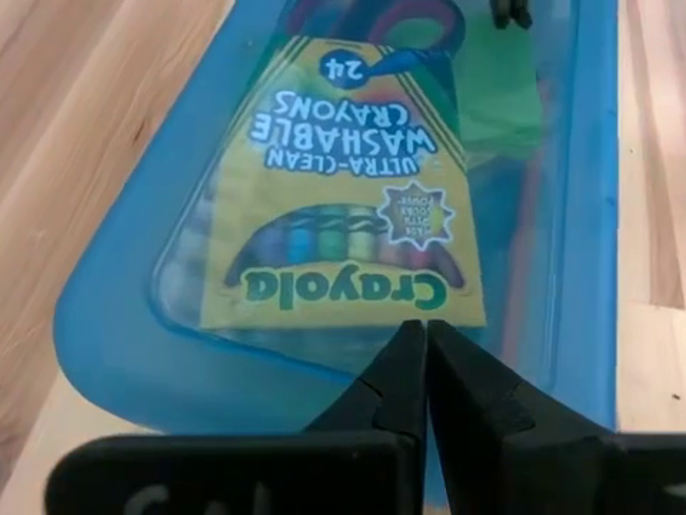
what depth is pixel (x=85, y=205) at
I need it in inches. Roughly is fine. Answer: about 7 in
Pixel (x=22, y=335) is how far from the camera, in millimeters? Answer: about 151 mm
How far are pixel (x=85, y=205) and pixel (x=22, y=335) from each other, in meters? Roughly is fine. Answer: about 0.05 m
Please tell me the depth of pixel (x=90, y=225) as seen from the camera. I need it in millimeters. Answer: about 167 mm
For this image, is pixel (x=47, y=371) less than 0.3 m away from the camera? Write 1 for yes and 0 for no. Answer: 1
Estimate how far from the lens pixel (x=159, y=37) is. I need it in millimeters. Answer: about 205 mm
